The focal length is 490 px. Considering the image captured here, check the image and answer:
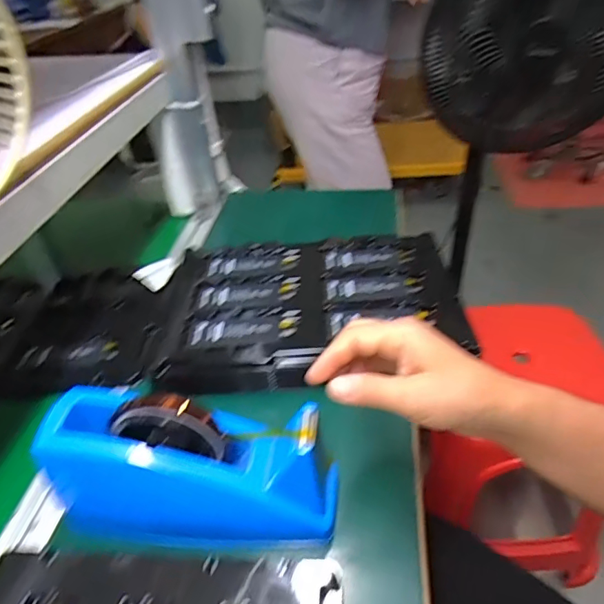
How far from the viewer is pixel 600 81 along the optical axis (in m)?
0.730

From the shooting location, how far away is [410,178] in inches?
82.56

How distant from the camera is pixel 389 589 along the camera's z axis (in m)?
0.356

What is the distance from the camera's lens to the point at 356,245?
2.088ft

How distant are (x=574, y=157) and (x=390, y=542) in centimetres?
229.4

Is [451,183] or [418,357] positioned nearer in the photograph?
[418,357]

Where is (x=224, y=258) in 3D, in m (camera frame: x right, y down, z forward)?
(-0.102, -0.057, 0.644)

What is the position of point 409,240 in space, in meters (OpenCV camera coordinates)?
(0.139, -0.079, 0.630)

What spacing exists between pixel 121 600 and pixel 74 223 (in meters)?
0.710

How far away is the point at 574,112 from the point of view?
0.765 metres

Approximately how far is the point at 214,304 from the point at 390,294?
203 millimetres

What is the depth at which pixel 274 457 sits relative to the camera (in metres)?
0.368

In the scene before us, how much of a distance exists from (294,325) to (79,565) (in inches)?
11.30

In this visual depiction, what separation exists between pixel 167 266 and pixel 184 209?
0.178 m

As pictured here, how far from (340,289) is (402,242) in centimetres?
12.7

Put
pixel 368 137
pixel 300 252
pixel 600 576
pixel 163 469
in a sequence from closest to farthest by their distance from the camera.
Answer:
pixel 163 469 → pixel 300 252 → pixel 600 576 → pixel 368 137

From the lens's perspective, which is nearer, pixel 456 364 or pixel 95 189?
pixel 456 364

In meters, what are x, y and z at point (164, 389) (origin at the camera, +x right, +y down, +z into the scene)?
(-0.137, 0.087, 0.490)

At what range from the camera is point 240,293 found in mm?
574

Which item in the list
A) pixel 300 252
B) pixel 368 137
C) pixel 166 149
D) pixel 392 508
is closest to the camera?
pixel 392 508

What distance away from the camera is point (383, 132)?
2.712 metres

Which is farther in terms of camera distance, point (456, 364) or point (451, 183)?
point (451, 183)

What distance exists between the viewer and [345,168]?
4.232 feet
